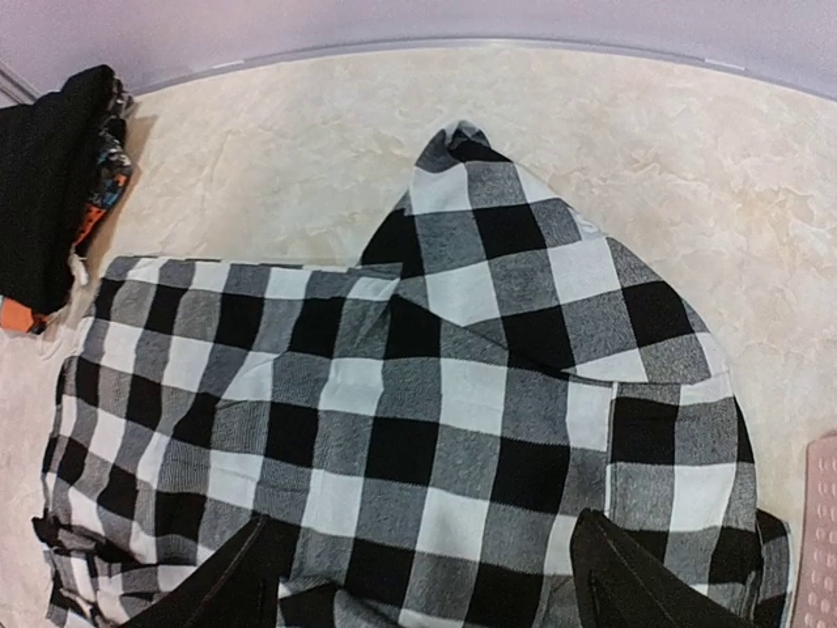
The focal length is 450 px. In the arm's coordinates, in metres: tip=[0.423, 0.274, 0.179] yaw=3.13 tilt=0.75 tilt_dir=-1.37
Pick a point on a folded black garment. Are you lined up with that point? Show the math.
Folded black garment: at (52, 183)
Going straight down, the gripper lands at: (480, 482)
Offset right in the image ≈ -0.355 m
Offset up in the image ≈ 0.230 m
Image right, in the arm's axes = (cos(yaw), sin(yaw)) = (cos(3.13), sin(3.13)) = (-1.000, 0.012)
Image up, in the arm's axes = (-sin(yaw), cos(yaw)) = (-0.012, -1.000)
Move = offset right × image right + offset up × image up = -0.355 × (-1.000, 0.012) + 0.230 × (-0.012, -1.000) = (0.352, -0.234) m
New position = tip + move = (0.423, 0.274) + (0.352, -0.234) = (0.775, 0.040) m
Distance to move = √(0.352² + (-0.234)²) = 0.423 m
Lined up (within 0.02 m)? 0.423 ≥ 0.02, so no
